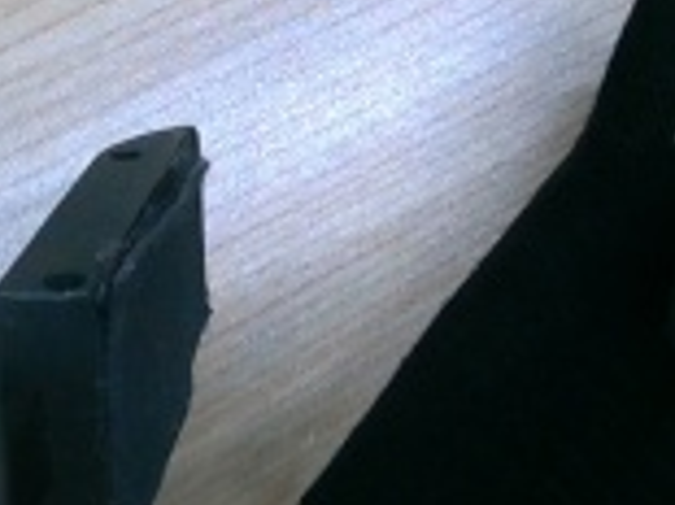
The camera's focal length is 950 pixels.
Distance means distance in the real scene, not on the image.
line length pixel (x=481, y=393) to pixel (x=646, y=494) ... 2 centimeters
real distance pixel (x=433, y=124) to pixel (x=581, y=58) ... 3 centimeters
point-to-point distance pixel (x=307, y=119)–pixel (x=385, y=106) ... 1 centimeter
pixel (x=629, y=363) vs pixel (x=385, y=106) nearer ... pixel (x=629, y=363)
